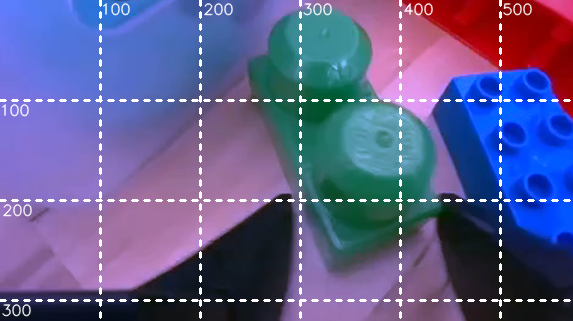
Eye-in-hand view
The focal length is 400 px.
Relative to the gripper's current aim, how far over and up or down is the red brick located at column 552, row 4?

It needs 6.0 cm to the right and 5.4 cm up.

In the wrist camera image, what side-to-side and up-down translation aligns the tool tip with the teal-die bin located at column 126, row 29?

5.3 cm to the left and 4.9 cm up to line up with the teal-die bin located at column 126, row 29.

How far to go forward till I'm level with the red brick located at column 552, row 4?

3.8 cm ahead.

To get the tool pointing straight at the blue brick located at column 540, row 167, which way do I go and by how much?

You'd go 4.7 cm to the right and 1.1 cm up.

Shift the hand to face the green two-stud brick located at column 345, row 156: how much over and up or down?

0.8 cm to the left and 2.5 cm up, then it's aligned.

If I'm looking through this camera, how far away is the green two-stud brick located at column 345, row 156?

Its depth is about 8.1 cm.

